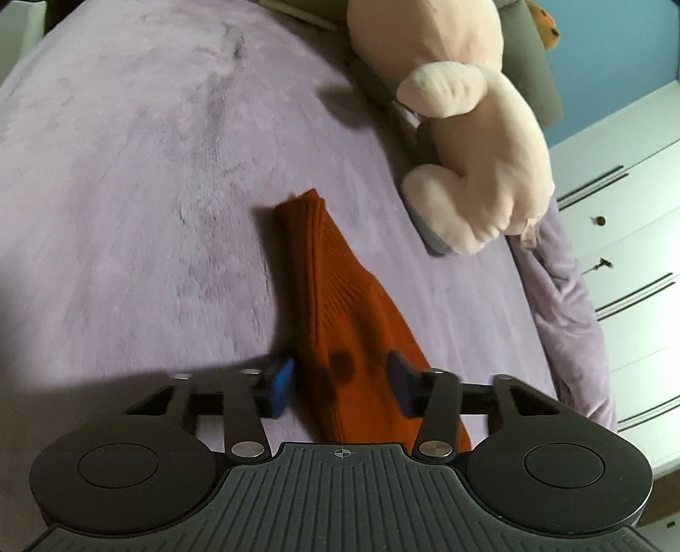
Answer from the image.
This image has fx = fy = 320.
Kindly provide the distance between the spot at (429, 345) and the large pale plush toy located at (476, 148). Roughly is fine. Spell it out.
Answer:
two hundred seven millimetres
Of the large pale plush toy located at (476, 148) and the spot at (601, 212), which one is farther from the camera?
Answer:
the spot at (601, 212)
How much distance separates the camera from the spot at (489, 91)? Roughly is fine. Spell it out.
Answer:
two hundred seventy-one millimetres
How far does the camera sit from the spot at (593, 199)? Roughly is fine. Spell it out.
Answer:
one thousand five hundred eighty-one millimetres
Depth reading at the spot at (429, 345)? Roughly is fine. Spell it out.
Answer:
two hundred fifty-six millimetres
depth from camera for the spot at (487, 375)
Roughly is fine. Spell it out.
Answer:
three hundred thirty-five millimetres
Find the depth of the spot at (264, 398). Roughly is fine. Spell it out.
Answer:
ninety-four millimetres
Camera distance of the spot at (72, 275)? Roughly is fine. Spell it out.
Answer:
ninety-three millimetres
